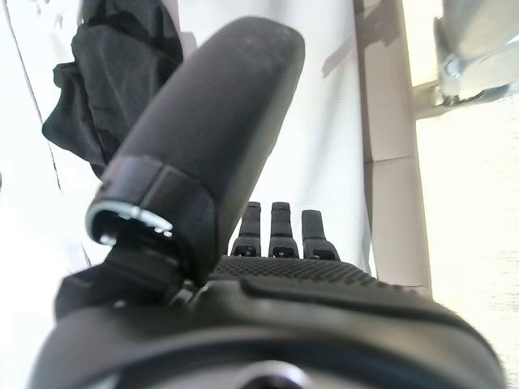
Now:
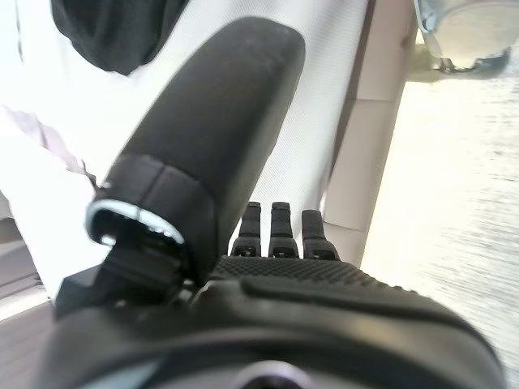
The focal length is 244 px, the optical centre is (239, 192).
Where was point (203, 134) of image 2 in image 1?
on the gripper
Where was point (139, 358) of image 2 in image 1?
on the gripper
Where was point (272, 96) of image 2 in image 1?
on the gripper
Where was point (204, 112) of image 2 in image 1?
on the gripper
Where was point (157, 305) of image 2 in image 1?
on the gripper
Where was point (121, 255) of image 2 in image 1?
on the gripper
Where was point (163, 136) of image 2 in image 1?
on the gripper
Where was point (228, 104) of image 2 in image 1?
on the gripper
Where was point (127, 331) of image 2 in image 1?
on the gripper
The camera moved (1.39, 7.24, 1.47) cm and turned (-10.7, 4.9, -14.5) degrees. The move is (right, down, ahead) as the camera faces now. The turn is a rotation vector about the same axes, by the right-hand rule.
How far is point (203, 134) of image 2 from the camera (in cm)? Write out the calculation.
Same point in image 1: it moves with the camera, so can't triangulate
Depth: about 5.6 cm
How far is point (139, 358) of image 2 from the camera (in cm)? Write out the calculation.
Same point in image 1: it moves with the camera, so can't triangulate
Depth: about 4.3 cm
